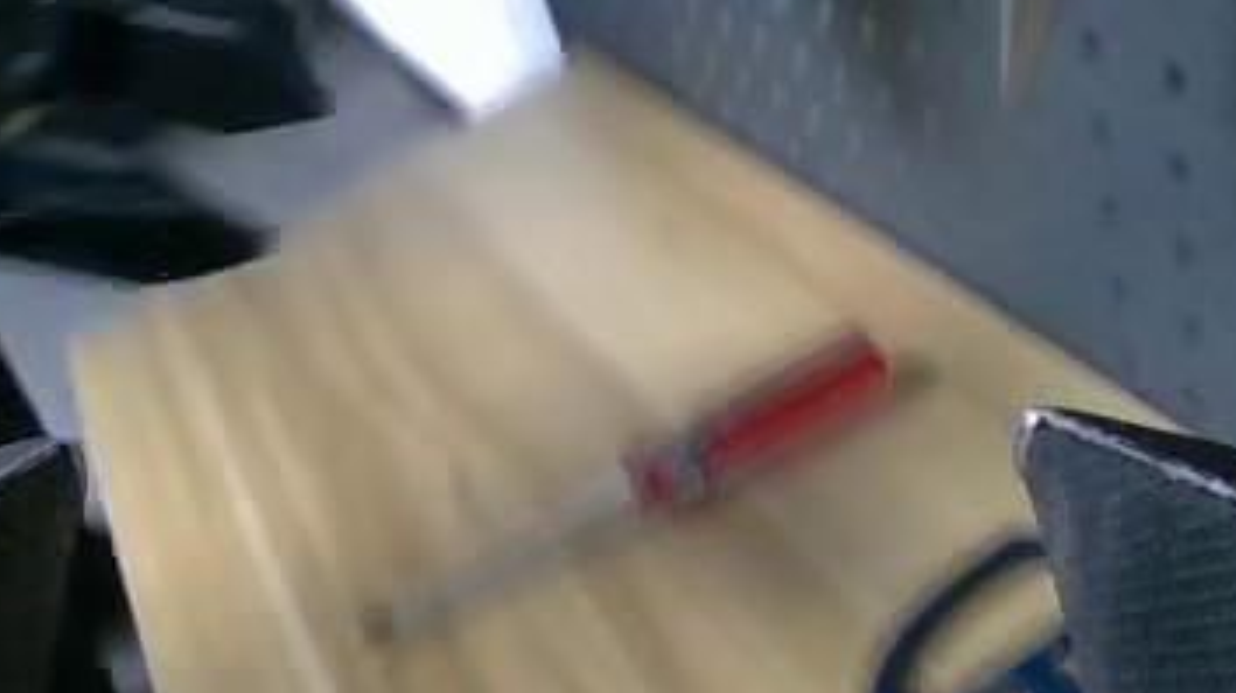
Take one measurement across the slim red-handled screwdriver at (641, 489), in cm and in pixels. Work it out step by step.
Physical size ≈ 17.8 cm
Edges: (368, 636), (887, 358)
Size in pixels = √((887 − 368)² + (636 − 358)²) = 589 px
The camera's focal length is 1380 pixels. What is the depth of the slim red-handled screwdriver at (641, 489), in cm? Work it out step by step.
Depth = focal length × physical size / size in pixels = 1380 × 17.8 / 589 = 41.7 cm
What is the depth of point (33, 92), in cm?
29.6
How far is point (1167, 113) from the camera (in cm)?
31.0
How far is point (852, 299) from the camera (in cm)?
44.9
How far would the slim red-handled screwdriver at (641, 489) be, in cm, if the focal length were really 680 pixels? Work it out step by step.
Depth = focal length × physical size / size in pixels = 680 × 17.8 / 589 = 20.6 cm
